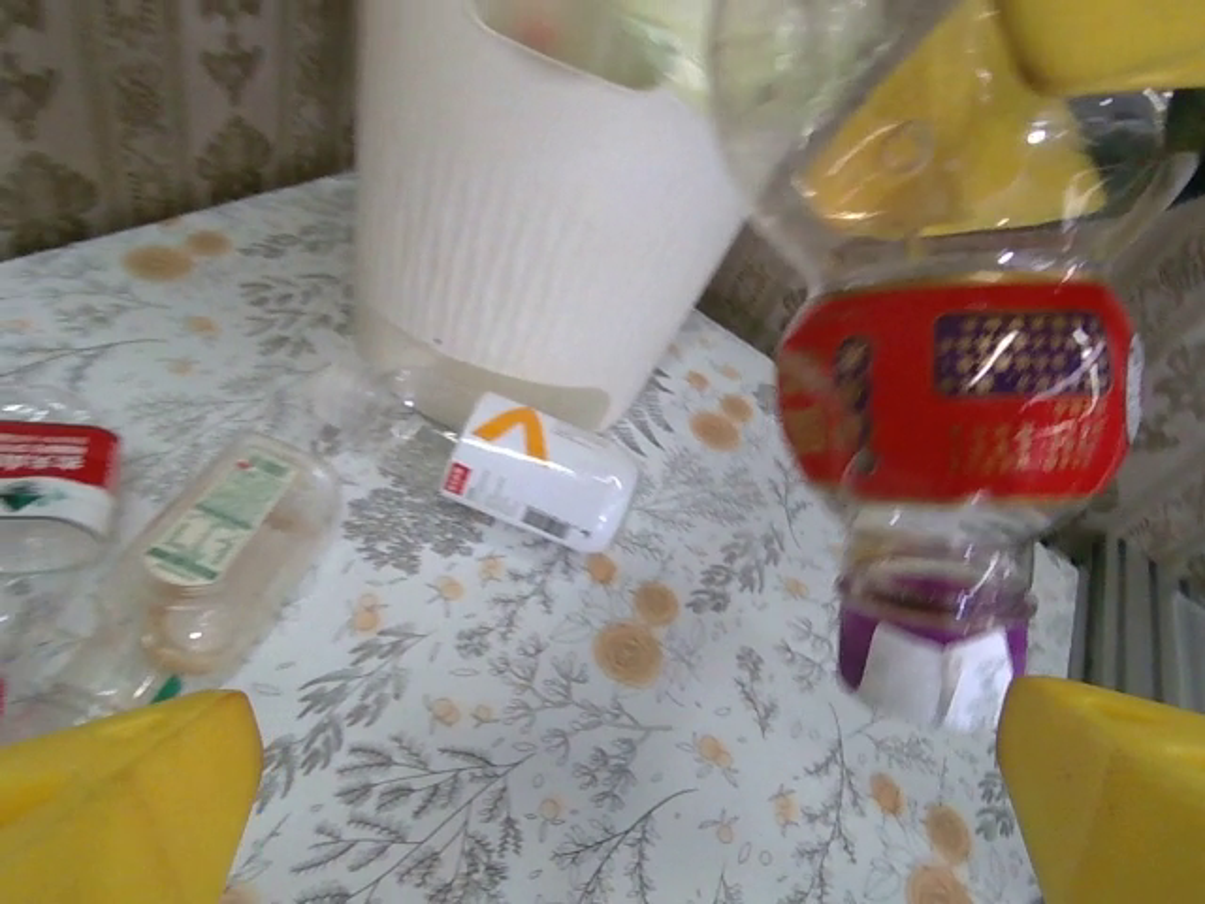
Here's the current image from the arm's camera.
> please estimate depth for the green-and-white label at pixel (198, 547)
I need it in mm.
307 mm
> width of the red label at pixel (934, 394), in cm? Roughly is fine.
3 cm
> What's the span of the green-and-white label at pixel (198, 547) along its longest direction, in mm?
74 mm
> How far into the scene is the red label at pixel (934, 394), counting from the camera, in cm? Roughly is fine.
10 cm
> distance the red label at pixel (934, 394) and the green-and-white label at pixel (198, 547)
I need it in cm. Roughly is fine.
30 cm
